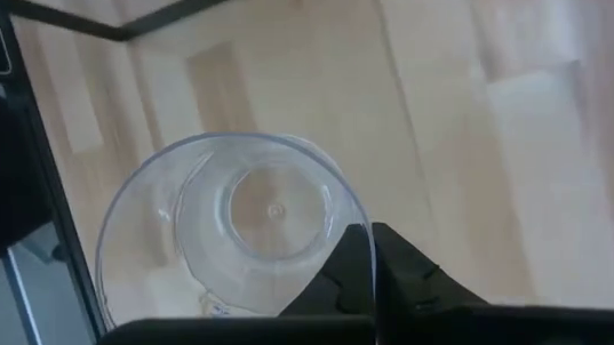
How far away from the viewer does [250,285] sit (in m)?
0.148

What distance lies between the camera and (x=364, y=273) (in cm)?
7.5

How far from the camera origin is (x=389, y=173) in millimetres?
217

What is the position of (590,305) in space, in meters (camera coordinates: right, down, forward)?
(0.153, 0.072, 0.190)

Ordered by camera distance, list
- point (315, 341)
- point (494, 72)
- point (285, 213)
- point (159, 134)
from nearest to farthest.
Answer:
point (315, 341) → point (285, 213) → point (494, 72) → point (159, 134)

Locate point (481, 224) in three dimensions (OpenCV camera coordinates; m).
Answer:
(0.099, 0.029, 0.204)

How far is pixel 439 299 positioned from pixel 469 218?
0.160m

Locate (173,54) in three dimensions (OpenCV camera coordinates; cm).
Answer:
(-9.1, -8.0, 25.5)

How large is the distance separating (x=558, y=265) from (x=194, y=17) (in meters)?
0.265

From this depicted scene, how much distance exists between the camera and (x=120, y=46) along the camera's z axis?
268mm

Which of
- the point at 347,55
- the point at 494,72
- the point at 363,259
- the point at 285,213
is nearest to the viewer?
the point at 363,259

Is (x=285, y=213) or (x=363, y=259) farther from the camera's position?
(x=285, y=213)

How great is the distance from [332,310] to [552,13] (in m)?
0.198

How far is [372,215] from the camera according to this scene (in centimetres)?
22.4

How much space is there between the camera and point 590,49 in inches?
6.92

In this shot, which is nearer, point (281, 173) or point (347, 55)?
point (281, 173)

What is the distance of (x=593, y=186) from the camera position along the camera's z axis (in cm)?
18.3

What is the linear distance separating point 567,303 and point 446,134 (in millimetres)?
114

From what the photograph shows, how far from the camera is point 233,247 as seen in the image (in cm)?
15.5

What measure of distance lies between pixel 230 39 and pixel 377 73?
0.098 meters

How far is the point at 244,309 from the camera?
14.3 cm

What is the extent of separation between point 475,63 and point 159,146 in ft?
0.701

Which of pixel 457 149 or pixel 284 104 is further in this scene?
pixel 284 104
